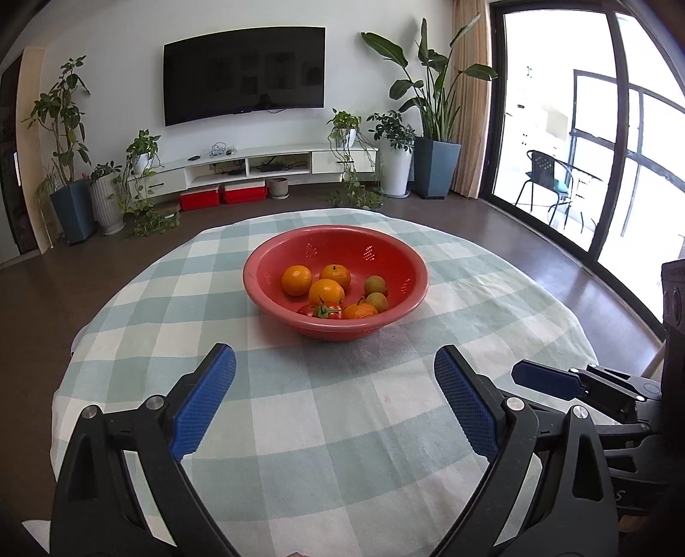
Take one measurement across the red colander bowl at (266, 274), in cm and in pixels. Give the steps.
True span ≈ 18.2 cm
Opposite edges: (243, 282), (428, 282)
Span in the image = 428 - 243 = 185 px
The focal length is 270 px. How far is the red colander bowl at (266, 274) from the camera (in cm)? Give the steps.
Distance = focal length × true span / span in the image = 270 × 18.2 / 185 = 26.6 cm
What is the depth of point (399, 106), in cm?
200.3
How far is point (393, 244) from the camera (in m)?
0.32
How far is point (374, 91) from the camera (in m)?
1.89
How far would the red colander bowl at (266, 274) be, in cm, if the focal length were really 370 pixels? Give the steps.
Distance = focal length × true span / span in the image = 370 × 18.2 / 185 = 36.4 cm
